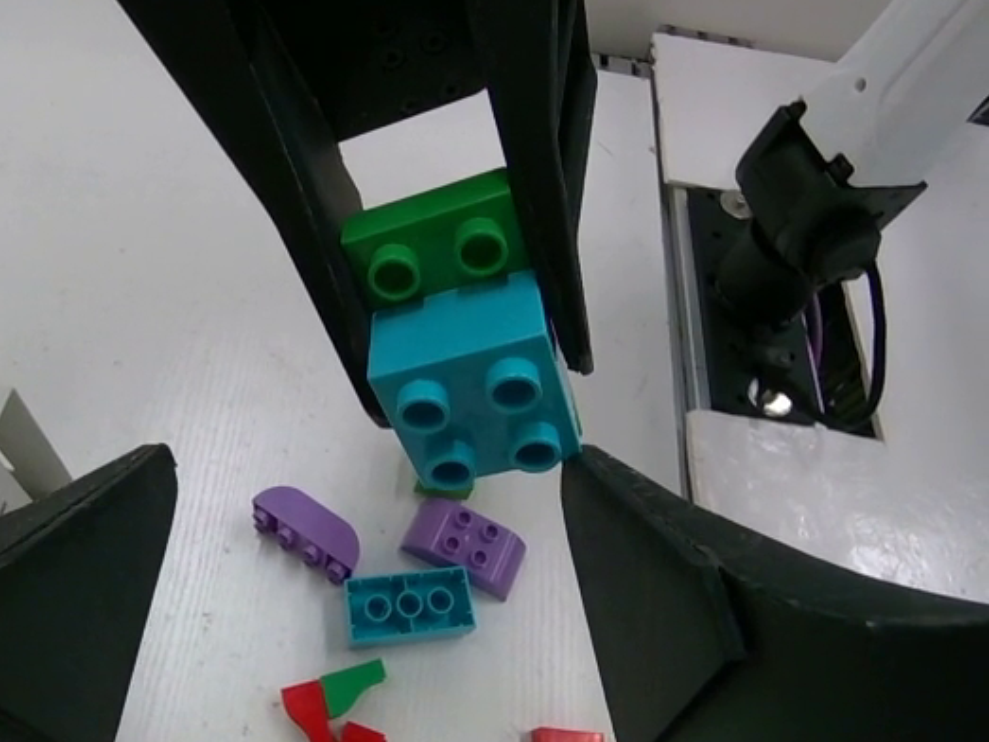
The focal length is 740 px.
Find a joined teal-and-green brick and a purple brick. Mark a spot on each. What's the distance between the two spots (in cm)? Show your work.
Joined teal-and-green brick: pixel (447, 237), depth: about 13.0 cm
Purple brick: pixel (451, 534), depth: about 39.3 cm
Gap across the image: about 10.9 cm
Depth gap = 39.3 - 13.0 = 26.3 cm
Straight-line distance = sqrt(gap across the image^2 + depth gap^2) = sqrt(10.9^2 + 26.3^2) = 28.5 cm
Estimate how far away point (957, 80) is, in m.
0.339
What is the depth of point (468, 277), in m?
0.134
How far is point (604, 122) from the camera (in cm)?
61.2
